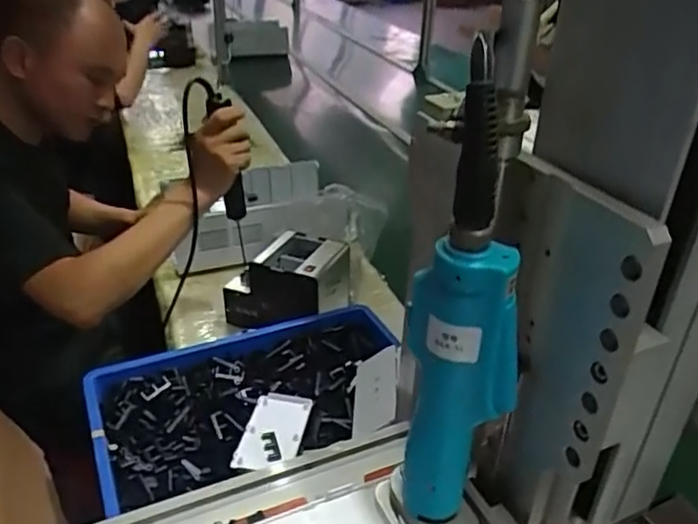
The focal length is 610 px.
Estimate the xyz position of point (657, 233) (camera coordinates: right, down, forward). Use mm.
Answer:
(115, -11, 226)

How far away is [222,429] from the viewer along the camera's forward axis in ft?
2.613

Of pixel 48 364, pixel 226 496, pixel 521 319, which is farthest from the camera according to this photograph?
pixel 48 364

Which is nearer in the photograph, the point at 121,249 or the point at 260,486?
the point at 260,486

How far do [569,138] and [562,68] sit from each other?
0.033 meters

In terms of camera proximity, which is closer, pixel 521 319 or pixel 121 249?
pixel 521 319

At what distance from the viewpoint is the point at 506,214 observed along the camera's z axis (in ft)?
0.991

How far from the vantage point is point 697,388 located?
30.6 centimetres

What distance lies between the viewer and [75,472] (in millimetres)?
1422

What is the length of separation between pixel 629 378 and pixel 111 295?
809 mm

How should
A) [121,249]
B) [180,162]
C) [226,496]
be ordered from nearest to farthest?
[226,496] → [121,249] → [180,162]

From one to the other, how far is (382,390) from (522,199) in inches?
22.40

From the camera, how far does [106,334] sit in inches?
47.72

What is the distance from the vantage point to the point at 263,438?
2.537ft

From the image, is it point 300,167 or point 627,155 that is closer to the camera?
point 627,155

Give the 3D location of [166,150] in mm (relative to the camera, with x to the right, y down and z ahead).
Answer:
(-559, -340, 1880)

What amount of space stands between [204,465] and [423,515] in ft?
1.633

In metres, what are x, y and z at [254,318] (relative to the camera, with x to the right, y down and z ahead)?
(-0.162, 0.096, 1.044)

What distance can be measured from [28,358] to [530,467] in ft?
4.018

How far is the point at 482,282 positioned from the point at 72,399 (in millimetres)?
1344

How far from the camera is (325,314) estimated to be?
3.273 ft

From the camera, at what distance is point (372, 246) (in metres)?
1.248

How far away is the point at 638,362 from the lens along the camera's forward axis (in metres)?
0.262
